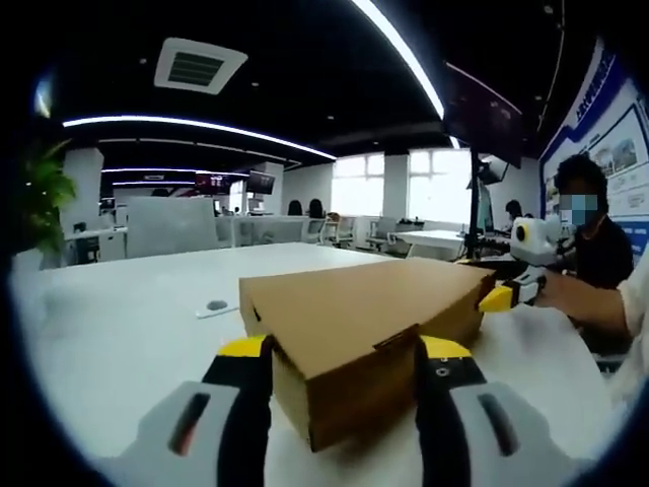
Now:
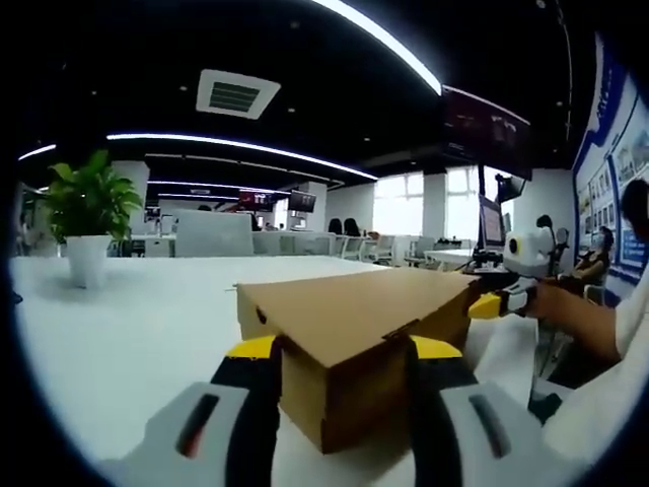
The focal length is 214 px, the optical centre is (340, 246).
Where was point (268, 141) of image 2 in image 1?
[227, 119]
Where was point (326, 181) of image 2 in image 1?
[283, 161]
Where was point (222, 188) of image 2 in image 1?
[177, 172]
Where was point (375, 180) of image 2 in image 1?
[334, 159]
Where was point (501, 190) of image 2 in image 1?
[479, 174]
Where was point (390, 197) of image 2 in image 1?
[349, 177]
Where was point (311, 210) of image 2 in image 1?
[270, 192]
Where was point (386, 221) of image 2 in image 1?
[345, 202]
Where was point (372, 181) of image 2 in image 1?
[331, 161]
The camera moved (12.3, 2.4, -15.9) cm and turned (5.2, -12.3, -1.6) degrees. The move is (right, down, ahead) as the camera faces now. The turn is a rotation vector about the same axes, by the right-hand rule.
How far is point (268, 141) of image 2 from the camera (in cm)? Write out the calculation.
Match in image 1: (227, 119)
Lens distortion: too large to triangulate
Depth ~ 365.7 cm
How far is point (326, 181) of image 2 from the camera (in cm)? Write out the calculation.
Match in image 1: (283, 161)
Lens distortion: too large to triangulate
Depth ~ 602.7 cm
